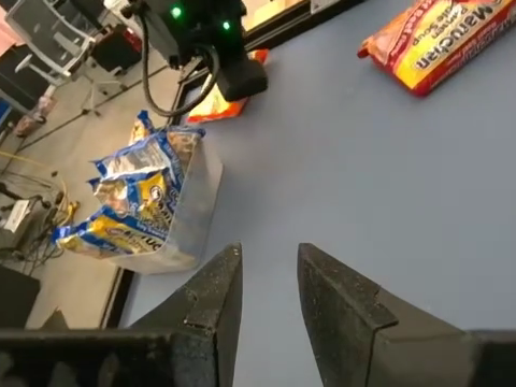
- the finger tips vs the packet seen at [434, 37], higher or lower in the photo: lower
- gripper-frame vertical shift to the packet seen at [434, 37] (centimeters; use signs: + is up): 8.9
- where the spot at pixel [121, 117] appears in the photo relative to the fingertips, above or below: above
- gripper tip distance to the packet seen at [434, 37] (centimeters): 35.9
